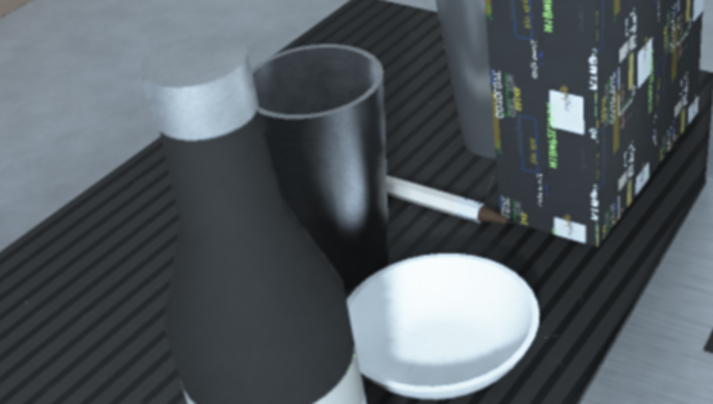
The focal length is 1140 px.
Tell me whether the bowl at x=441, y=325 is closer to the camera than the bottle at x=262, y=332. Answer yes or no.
No

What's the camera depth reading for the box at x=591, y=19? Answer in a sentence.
It's roughly 516 mm from the lens.

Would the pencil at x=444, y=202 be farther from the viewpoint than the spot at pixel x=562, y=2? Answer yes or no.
Yes

